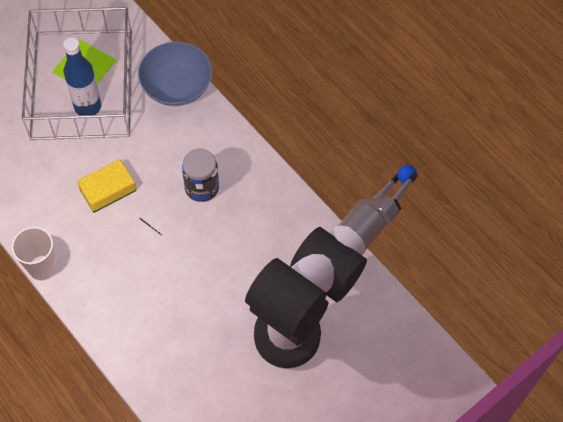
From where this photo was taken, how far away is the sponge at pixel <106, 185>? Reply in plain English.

The scene depth at the sponge at pixel <106, 185> is 2.24 metres.

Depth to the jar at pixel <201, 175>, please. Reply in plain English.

From the lens, the jar at pixel <201, 175> is about 2.18 metres away.

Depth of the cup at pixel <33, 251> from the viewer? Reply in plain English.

The photo places the cup at pixel <33, 251> at a depth of 2.18 metres.

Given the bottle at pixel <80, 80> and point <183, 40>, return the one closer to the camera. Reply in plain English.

Of the bottle at pixel <80, 80> and point <183, 40>, nearest the camera position is the bottle at pixel <80, 80>.

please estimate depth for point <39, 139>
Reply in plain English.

Point <39, 139> is at a depth of 2.33 metres.

